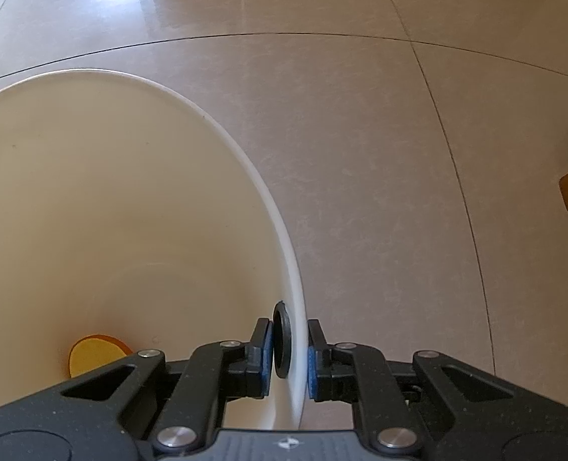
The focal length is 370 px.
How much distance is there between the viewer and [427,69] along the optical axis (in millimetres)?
535

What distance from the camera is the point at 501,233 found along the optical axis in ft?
1.515

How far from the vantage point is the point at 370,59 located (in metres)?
0.526

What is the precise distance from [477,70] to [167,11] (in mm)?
534

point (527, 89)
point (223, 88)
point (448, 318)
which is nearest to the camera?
point (448, 318)

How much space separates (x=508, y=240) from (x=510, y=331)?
12.8cm

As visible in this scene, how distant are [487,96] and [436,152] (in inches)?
7.08

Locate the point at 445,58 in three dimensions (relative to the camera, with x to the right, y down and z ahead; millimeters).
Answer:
(271, -297, 550)

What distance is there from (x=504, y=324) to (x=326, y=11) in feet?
1.816

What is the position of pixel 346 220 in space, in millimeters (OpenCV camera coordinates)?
(74, -12, 443)

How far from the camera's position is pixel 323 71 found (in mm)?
508

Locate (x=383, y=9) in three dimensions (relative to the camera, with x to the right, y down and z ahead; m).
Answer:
(0.172, -0.396, 0.571)

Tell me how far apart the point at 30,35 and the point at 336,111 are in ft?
1.846

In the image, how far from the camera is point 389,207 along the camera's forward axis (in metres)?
0.454

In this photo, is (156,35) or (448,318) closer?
(448,318)

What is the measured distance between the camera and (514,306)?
432 millimetres

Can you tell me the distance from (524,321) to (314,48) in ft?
1.637

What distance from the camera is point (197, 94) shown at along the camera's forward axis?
47.7cm

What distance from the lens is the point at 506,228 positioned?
0.465 m

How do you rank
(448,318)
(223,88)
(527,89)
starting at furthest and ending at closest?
(527,89), (223,88), (448,318)

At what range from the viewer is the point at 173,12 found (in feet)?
1.719

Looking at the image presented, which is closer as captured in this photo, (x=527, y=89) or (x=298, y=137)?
(x=298, y=137)

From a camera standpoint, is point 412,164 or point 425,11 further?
point 425,11
